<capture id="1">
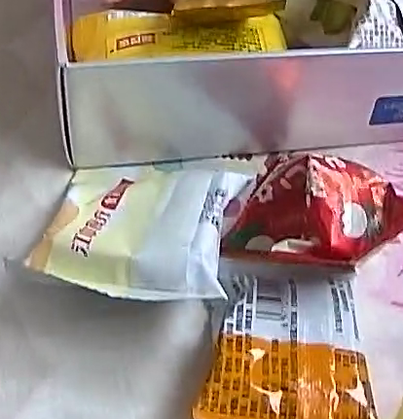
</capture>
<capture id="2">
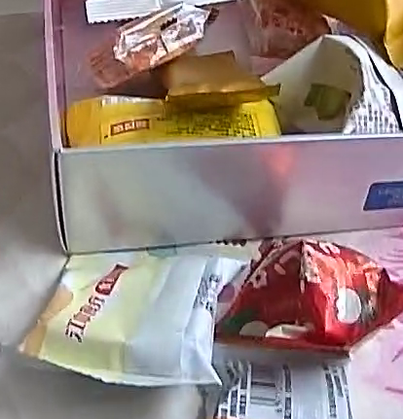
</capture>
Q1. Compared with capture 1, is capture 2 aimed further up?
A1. yes

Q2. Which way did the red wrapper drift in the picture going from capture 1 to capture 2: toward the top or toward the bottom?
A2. toward the bottom

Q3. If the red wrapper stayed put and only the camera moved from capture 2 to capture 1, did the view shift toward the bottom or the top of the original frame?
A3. the bottom

